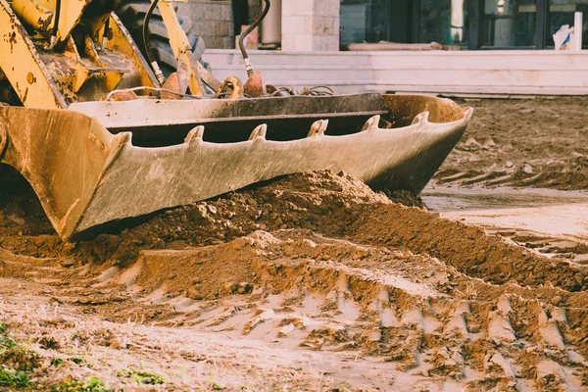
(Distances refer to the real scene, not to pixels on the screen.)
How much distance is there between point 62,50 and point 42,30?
303 millimetres

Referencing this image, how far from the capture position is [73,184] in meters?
10.1

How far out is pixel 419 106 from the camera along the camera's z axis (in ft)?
46.8

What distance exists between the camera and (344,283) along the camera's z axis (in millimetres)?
9284

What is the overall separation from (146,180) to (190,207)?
0.85 m

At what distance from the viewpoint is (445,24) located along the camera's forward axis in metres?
33.2

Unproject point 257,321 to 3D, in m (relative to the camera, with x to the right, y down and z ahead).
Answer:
(-0.17, 0.57, 8.53)

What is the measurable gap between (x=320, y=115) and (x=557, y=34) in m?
17.0

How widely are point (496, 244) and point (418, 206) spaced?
285 centimetres

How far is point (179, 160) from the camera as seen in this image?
10.4m

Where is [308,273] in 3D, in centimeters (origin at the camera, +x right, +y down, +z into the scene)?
(7, 39, 950)

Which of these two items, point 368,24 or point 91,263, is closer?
point 91,263

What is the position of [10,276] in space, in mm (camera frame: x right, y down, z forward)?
(-1564, 446, 10419)

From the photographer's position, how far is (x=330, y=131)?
528 inches

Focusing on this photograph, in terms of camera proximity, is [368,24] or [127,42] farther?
[368,24]

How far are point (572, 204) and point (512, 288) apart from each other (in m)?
6.69

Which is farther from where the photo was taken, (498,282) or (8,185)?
(8,185)

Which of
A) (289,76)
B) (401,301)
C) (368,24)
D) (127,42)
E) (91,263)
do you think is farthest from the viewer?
(368,24)

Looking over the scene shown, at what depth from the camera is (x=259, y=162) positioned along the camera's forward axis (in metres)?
11.3

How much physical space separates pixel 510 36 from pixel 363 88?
5.53 m

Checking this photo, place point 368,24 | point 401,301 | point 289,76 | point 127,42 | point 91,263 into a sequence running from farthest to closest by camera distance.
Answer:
point 368,24
point 289,76
point 127,42
point 91,263
point 401,301

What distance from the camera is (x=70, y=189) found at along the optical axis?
10.1m

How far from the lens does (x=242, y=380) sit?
6.87m
